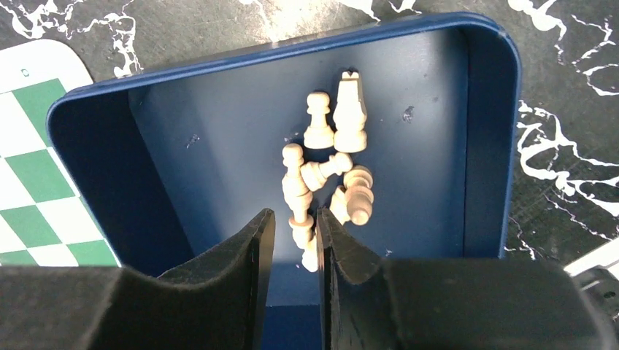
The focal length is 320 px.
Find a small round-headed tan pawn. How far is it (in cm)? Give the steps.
Position in the image: (319, 133)
Opposite edges: (318, 92), (318, 148)
Size in pixels = 148 − 92 = 56 px
Actual size ≈ 2.8 cm
Distance = focal length × actual size ÷ size in pixels = 320 × 2.8 ÷ 56 = 16.0 cm
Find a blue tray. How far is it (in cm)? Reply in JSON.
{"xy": [171, 136], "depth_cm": 18.7}
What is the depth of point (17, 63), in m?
0.178
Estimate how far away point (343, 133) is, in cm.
16.0
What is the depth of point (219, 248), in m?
0.096
